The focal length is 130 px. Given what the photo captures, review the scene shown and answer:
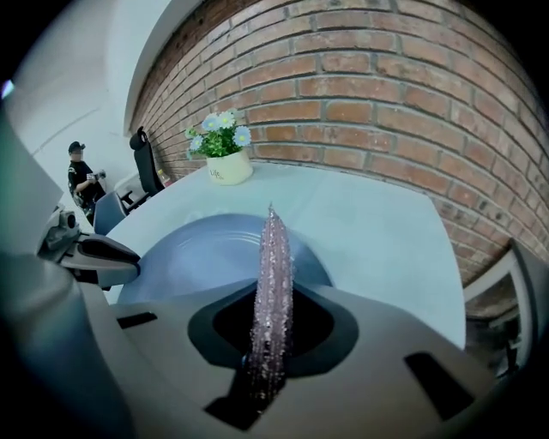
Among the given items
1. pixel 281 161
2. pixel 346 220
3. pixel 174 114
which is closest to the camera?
pixel 346 220

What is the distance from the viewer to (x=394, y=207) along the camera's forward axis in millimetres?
197

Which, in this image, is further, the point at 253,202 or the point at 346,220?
the point at 253,202

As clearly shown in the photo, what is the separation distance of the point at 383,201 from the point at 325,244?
168 mm

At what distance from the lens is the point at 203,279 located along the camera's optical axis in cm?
13.9

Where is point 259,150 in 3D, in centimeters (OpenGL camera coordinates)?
(-5.7, 22.9, -41.9)

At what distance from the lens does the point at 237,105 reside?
1.117ft

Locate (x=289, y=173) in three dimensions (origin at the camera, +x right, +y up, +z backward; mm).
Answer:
(36, 116, -338)

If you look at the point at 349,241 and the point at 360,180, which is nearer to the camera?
the point at 349,241

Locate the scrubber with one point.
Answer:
(274, 284)

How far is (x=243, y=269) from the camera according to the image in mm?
143

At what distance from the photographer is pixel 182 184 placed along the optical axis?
1.285 feet

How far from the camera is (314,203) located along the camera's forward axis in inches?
9.07

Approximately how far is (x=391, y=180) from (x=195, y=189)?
537 mm

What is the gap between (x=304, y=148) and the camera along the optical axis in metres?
0.342

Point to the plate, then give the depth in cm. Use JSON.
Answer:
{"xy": [196, 254], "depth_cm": 16.4}

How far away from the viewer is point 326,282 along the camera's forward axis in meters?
0.104

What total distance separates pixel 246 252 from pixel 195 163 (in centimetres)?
78.3

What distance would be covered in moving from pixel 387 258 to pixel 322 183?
0.671 ft
